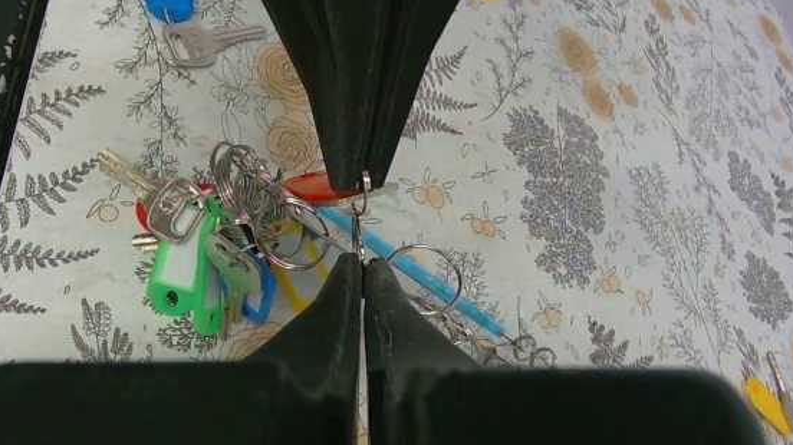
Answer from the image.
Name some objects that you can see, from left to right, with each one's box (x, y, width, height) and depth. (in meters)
1. silver key: [96, 149, 65, 55], 0.226 m
2. silver key: [131, 233, 28, 20], 0.221 m
3. green key tag: [148, 208, 70, 108], 0.210 m
4. silver key: [162, 19, 105, 48], 0.265 m
5. green key tag: [191, 264, 33, 72], 0.209 m
6. green key tag: [205, 231, 58, 65], 0.197 m
7. silver key: [220, 289, 24, 53], 0.224 m
8. blue key tag: [241, 263, 36, 60], 0.226 m
9. yellow key tag: [744, 376, 49, 60], 0.362 m

